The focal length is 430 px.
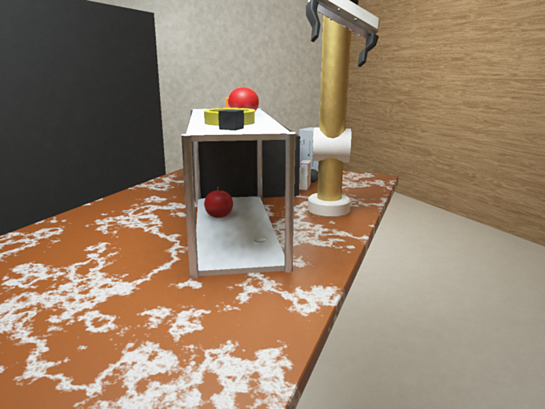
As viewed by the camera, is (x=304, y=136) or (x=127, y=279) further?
(x=304, y=136)

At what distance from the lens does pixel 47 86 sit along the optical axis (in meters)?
1.242

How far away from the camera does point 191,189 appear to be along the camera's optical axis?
698 mm

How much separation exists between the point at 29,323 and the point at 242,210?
0.548m

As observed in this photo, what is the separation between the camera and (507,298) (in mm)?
2550

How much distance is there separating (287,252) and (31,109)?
902 mm

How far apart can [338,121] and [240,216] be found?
0.318 metres

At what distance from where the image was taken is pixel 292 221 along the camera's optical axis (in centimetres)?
74.2

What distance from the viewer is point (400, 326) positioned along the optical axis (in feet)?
7.445

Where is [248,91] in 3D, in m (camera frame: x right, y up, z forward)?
(-0.049, 0.237, 0.898)

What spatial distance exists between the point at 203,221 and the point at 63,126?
25.19 inches

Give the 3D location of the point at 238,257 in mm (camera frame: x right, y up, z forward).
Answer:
(-63, -99, 804)

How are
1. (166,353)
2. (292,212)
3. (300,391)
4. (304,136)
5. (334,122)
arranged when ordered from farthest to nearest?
(304,136) → (334,122) → (292,212) → (166,353) → (300,391)

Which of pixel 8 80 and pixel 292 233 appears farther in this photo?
pixel 8 80

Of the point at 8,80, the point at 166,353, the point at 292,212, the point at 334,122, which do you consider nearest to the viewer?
the point at 166,353

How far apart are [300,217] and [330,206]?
0.077 metres

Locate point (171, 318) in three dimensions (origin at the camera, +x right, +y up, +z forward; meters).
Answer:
(-0.147, -0.166, 0.626)

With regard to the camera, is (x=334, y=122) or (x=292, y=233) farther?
(x=334, y=122)

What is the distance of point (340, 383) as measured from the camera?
1.856m

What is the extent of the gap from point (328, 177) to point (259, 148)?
0.209m

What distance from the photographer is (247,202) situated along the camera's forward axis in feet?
3.723

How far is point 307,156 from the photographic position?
4.650 ft

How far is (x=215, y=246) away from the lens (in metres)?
0.853
